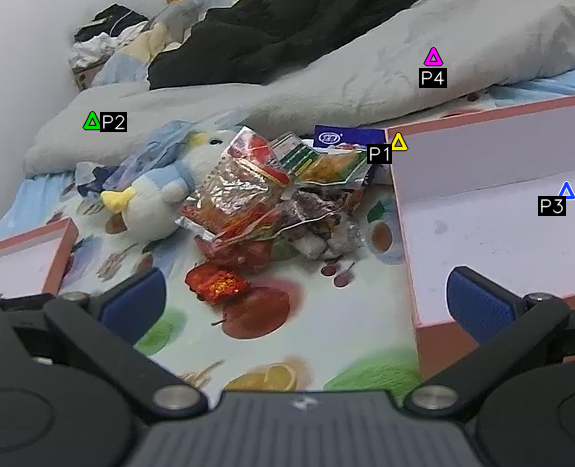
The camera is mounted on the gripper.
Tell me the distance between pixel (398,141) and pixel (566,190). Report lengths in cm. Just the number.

24.2

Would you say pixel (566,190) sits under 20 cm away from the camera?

Nope

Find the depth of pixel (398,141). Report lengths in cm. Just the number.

52.1

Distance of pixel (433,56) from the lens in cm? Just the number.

72.0

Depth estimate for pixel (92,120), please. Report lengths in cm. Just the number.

95.4

